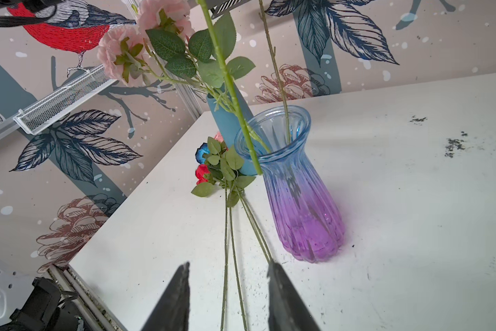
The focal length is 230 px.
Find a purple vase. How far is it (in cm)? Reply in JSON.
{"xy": [305, 211], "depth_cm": 31.9}
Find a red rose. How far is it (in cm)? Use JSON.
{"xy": [201, 169], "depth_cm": 63.6}
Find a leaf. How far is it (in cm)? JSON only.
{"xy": [38, 149], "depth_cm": 68.2}
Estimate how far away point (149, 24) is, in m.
0.30
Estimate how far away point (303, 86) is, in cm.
76.1
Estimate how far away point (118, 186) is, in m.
0.85
